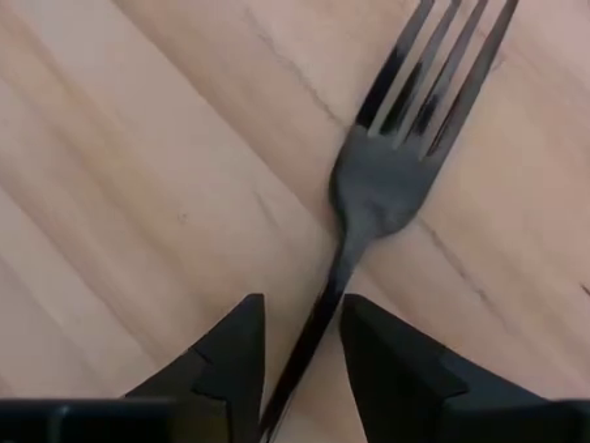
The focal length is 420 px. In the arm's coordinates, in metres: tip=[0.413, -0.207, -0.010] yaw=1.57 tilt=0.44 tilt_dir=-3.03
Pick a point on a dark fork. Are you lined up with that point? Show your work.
Dark fork: at (376, 209)
Going straight down, the gripper lands at: (308, 309)
Gap right in the picture: about 0.015 m
Gap up in the picture: about 0.023 m
Picture right, in the arm's axes = (cos(yaw), sin(yaw)) = (cos(1.57), sin(1.57)) = (0.001, 1.000)
Picture up, in the arm's axes = (-sin(yaw), cos(yaw)) = (-1.000, 0.001)
Move = gap right * picture right + gap up * picture up = 0.015 * (0.001, 1.000) + 0.023 * (-1.000, 0.001) = (-0.023, 0.015) m
New position = tip + move = (0.413, -0.207) + (-0.023, 0.015) = (0.390, -0.192) m
Distance to move = sqrt((-0.023)^2 + 0.015^2) = 0.027 m
Lined up (within 0.02 m)? 0.027 >= 0.02, so no
